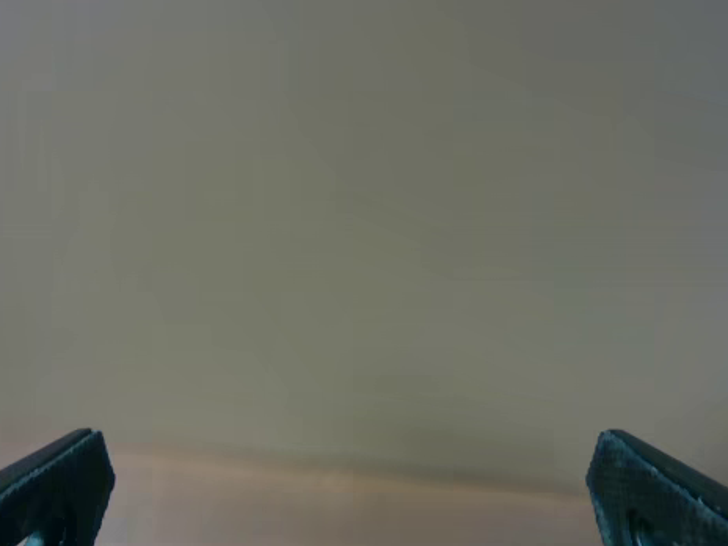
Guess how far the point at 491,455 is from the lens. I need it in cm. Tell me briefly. In this image, the depth of the point at 491,455 is roughly 67.0 cm.
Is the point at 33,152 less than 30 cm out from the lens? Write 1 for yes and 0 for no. 0
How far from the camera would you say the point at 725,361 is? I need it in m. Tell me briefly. In this image, the depth of the point at 725,361 is roughly 0.584 m.
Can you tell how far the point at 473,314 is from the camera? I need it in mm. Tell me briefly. Measured from the camera, the point at 473,314 is 527 mm away.
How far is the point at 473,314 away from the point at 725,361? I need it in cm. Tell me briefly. Taking depth into account, the point at 473,314 and the point at 725,361 are 31.3 cm apart.
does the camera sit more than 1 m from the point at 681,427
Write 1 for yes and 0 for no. 0
